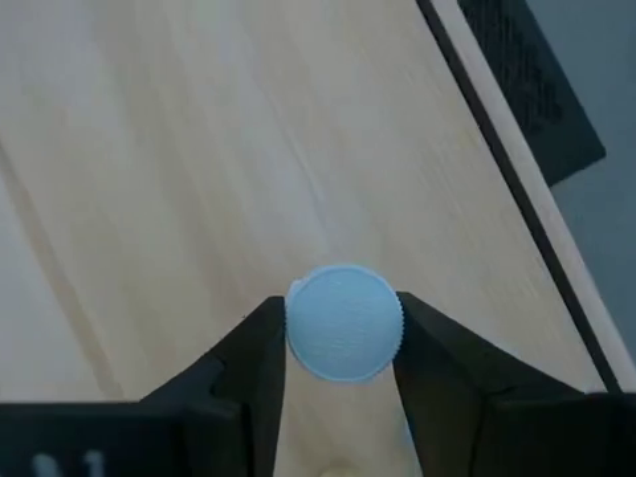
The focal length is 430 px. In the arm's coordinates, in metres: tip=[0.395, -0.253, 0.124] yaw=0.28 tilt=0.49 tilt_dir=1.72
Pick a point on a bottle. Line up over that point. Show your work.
Bottle: at (343, 322)
Where the gripper would land: (334, 313)
Offset right in the picture ~ -0.001 m
Offset up in the picture ~ -0.001 m
Picture right, in the arm's axes = (cos(yaw), sin(yaw)) = (cos(0.28), sin(0.28)) = (0.961, 0.276)
Picture up, in the arm's axes = (-sin(yaw), cos(yaw)) = (-0.276, 0.961)
Move = offset right * picture right + offset up * picture up = -0.001 * (0.961, 0.276) + (-0.001) * (-0.276, 0.961) = (-0.001, -0.001) m
New position = tip + move = (0.395, -0.253) + (-0.001, -0.001) = (0.394, -0.254) m
Distance to move = sqrt((-0.001)**2 + (-0.001)**2) = 0.001 m
Already lined up (within 0.02 m)? 0.001 < 0.02, so yes
